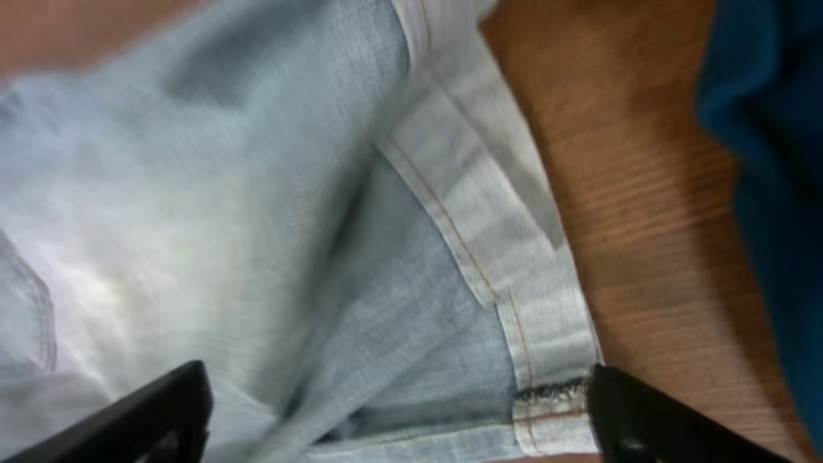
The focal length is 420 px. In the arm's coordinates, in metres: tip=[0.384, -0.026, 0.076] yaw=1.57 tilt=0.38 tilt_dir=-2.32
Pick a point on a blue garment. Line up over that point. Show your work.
Blue garment: pixel (761, 84)
Spot straight below the gripper: (464, 283)
Gap right in the picture ~ 0.083 m
Gap up in the picture ~ 0.071 m
Picture right, in the arm's axes = (cos(yaw), sin(yaw)) = (cos(1.57), sin(1.57)) = (0.001, 1.000)
Picture up, in the arm's axes = (-sin(yaw), cos(yaw)) = (-1.000, 0.001)
Move = gap right * picture right + gap up * picture up = 0.083 * (0.001, 1.000) + 0.071 * (-1.000, 0.001) = (-0.071, 0.083) m
Goal = tip + move = (0.384, -0.026) + (-0.071, 0.083) = (0.313, 0.057) m
Length of the move = sqrt((-0.071)**2 + 0.083**2) = 0.109 m
Already lined up (within 0.02 m)? 0.109 >= 0.02, so no
